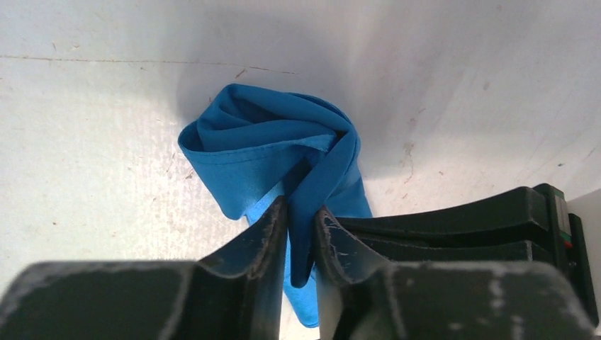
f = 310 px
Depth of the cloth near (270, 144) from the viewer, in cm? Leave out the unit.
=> 13.6
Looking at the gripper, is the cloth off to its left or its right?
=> left
